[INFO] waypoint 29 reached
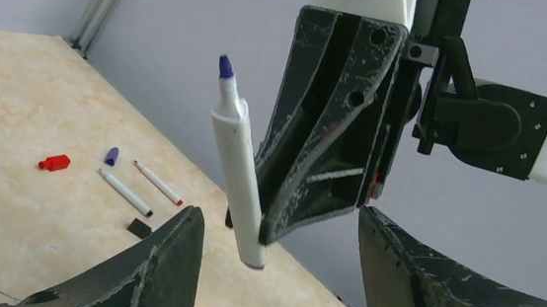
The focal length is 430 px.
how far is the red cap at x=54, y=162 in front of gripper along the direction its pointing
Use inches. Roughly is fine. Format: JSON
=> {"answer_in": 9}
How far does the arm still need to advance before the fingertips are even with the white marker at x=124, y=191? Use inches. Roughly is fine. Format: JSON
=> {"answer_in": 9}
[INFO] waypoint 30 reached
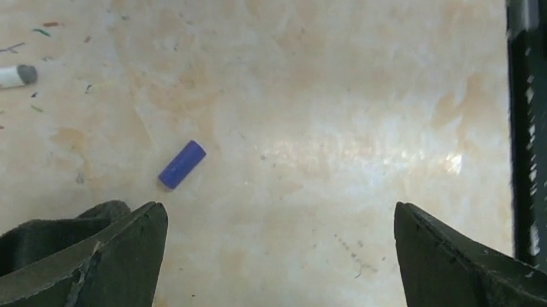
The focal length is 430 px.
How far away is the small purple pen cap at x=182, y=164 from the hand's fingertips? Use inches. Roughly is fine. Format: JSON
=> {"answer_in": 5}
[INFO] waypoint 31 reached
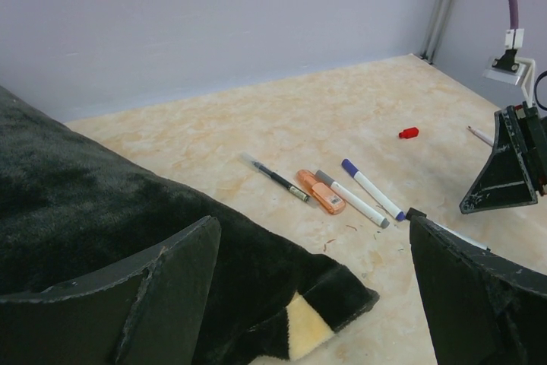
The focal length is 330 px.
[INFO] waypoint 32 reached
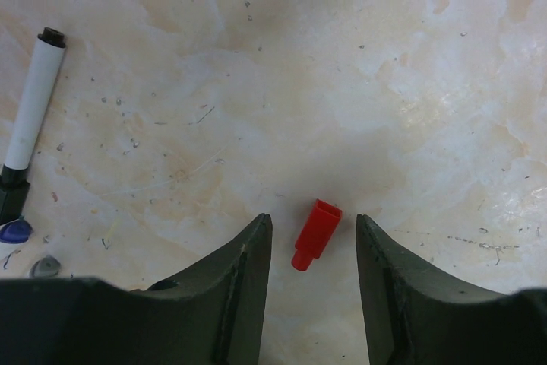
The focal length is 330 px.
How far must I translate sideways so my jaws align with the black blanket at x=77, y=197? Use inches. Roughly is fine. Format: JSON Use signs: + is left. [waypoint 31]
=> {"left_in": 5}
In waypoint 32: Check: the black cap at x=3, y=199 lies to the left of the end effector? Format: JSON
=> {"answer": true}
